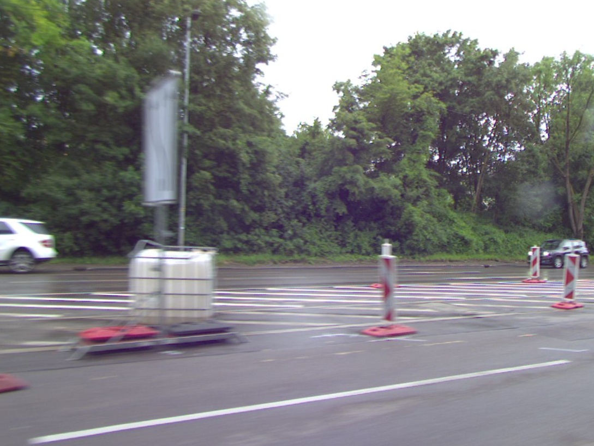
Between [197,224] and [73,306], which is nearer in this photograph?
[73,306]

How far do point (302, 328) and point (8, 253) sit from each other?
13.5m

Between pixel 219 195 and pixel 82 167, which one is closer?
pixel 82 167

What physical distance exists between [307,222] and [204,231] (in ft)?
20.0

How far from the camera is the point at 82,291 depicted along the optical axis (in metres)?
12.2

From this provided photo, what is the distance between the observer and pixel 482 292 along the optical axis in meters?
13.9

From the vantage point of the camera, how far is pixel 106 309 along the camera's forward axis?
9.86m

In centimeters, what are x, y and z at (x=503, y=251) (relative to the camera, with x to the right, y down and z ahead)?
(1346, 179, 3423)

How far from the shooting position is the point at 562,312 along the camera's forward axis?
11.0 meters

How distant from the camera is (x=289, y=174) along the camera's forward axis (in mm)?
27894

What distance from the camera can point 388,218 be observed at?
3068cm

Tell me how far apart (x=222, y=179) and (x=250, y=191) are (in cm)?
142

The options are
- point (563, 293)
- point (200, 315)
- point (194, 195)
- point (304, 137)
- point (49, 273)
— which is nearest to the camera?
point (200, 315)

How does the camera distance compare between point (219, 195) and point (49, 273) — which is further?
point (219, 195)

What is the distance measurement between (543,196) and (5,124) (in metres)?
34.8

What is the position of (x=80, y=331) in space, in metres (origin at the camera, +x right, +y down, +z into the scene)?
(-2.73, 1.32, 6.91)

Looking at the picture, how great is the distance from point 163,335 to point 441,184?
112ft

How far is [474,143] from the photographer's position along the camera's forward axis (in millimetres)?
36290

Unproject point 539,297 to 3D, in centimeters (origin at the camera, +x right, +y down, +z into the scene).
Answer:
(609, 180, 1313)

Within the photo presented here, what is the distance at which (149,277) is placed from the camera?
8055 millimetres

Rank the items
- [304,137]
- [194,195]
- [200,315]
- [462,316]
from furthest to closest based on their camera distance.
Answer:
[304,137] > [194,195] > [462,316] > [200,315]

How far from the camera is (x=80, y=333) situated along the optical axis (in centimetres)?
698

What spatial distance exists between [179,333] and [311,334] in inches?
75.1
